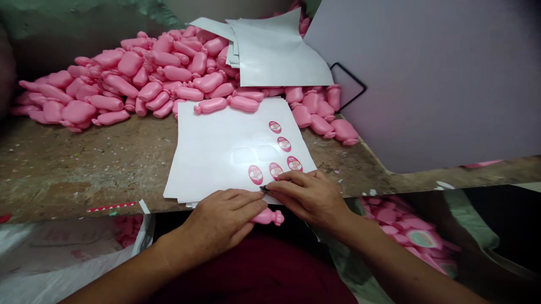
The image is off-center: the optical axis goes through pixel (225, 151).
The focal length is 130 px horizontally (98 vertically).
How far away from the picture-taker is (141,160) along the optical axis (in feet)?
0.974

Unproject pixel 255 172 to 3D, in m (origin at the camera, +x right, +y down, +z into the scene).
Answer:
(0.056, 0.051, 0.245)

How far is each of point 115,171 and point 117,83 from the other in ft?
0.923

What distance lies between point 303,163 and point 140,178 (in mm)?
331

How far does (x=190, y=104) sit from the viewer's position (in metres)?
0.352

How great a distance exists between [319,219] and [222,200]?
0.124 metres

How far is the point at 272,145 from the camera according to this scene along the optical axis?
0.901 feet

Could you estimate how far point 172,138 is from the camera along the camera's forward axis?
327 mm

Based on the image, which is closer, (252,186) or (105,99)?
(252,186)

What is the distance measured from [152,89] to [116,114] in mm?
130

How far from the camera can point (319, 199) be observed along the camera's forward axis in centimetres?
16.2

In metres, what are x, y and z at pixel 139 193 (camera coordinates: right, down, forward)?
(-0.169, 0.108, 0.258)

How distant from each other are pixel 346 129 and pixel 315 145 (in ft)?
0.285

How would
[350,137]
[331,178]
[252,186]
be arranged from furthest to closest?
[350,137] > [331,178] > [252,186]

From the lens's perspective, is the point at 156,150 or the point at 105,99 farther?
the point at 105,99

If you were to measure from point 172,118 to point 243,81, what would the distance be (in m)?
0.225

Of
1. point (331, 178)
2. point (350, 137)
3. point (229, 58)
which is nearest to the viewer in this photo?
point (331, 178)

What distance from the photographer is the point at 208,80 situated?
13.67 inches

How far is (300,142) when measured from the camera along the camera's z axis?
282 mm

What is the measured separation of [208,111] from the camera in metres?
0.325

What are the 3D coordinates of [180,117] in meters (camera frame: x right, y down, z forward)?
(-0.111, -0.115, 0.329)

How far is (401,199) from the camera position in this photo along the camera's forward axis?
49.0 centimetres
